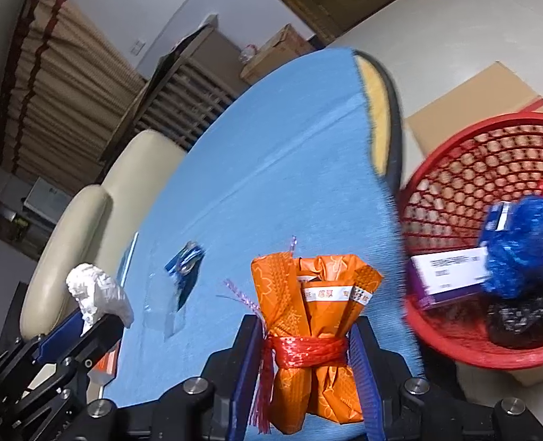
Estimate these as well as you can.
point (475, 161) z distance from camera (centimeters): 29.7
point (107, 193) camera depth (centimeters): 97.7
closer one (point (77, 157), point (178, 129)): point (178, 129)
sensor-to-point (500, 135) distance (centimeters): 26.6
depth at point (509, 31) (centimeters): 99.8
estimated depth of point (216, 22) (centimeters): 234.8
